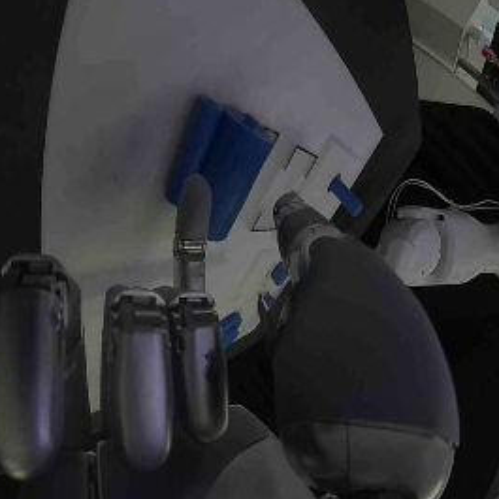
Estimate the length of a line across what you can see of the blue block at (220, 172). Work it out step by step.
True span ≈ 2.7 cm
Endpoints: (201, 163), (248, 187)
Apparent span = √((248 − 201)² + (187 − 163)²) = 53 px
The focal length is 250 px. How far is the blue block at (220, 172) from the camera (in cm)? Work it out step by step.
Distance from the camera = focal length × true span ÷ apparent span = 250 × 2.7 ÷ 53 = 12.7 cm
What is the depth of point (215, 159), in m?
0.13
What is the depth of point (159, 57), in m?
0.10
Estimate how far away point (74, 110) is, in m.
0.09
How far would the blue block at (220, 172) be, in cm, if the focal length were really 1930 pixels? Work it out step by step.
Distance from the camera = focal length × true span ÷ apparent span = 1930 × 2.7 ÷ 53 = 98.3 cm
